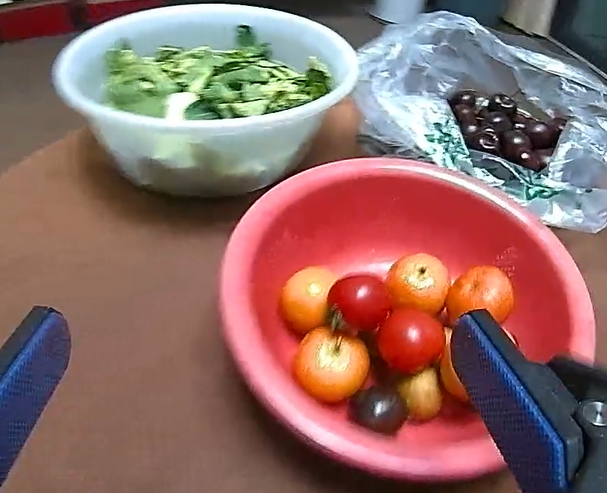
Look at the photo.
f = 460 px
camera to the red bowl seen at [349, 195] distance pls
Roughly is fine.

0.28 m

Work out how far the surface at [581, 432] is from the red bowl seen at [349, 195]. Roughly is fine.

0.22 m

Farther one, the surface at [581, 432] or the surface at [308, 38]?

the surface at [308, 38]

How much distance lies between the surface at [65, 298] and the surface at [308, 38], point to point? Roughly is fine.

0.30 m

How long would a straight line from the surface at [429, 196] to the surface at [247, 123] be? Roughly is fine.

0.12 m

I'd like to know which is nearer the camera: the surface at [65, 298] or the surface at [117, 86].

the surface at [65, 298]

How far off is the surface at [117, 86] from the surface at [305, 211]? Roughly is fine.

0.21 m

